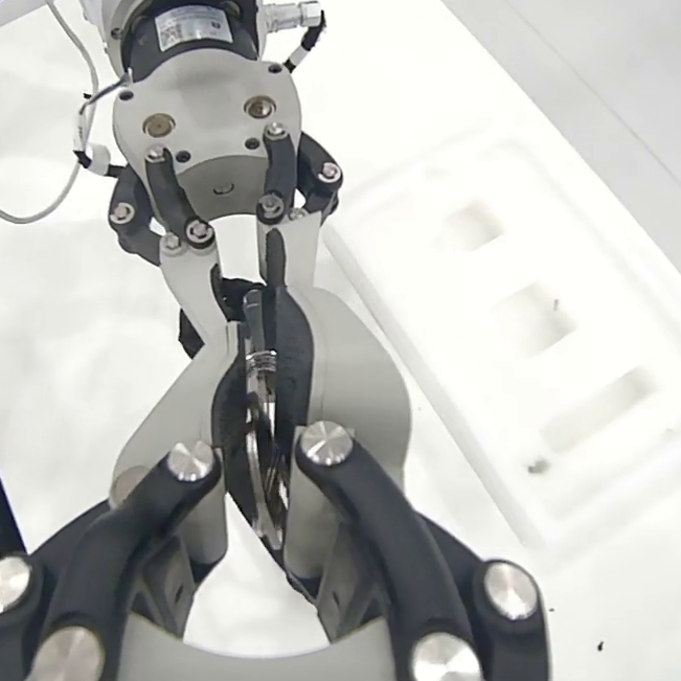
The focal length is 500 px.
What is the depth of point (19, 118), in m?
0.513
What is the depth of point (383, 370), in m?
0.098
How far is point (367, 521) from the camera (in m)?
0.074
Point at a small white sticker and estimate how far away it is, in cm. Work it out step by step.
Location: (187, 23)
Edge pixels: (157, 31), (228, 21)
Size in the image = √((228 - 157)² + (31 - 21)²) = 72 px
Real size ≈ 3.0 cm
Distance from the camera = focal length · real size / size in the image = 500 · 3.0 / 72 = 20.8 cm
